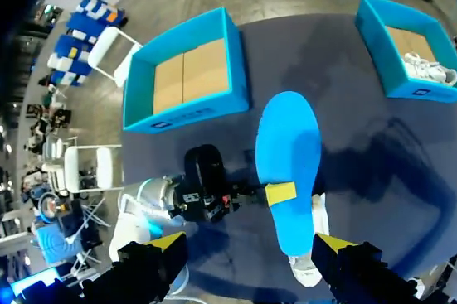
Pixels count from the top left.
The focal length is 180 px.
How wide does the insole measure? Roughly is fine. About 8 centimetres
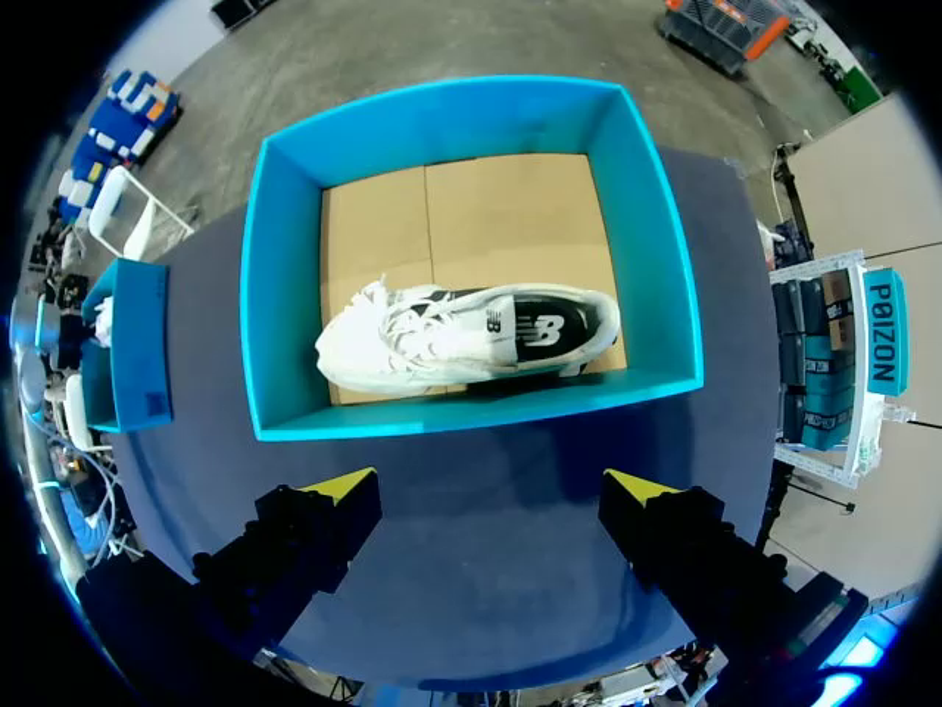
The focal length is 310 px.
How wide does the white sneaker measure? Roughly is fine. About 8 centimetres
